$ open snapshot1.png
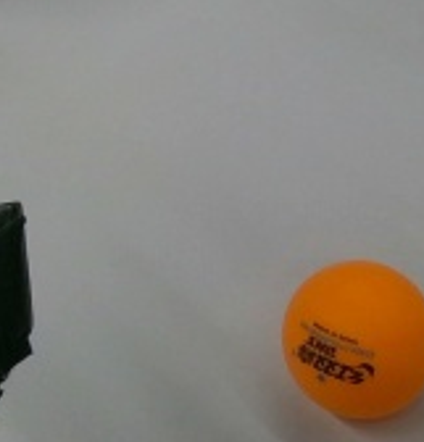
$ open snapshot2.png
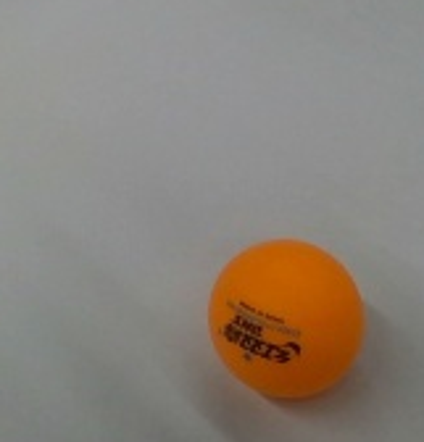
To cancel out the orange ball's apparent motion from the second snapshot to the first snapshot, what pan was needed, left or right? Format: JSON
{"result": "right"}

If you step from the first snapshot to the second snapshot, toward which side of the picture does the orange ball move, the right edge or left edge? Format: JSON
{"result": "left edge"}

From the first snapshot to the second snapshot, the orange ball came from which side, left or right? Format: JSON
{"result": "right"}

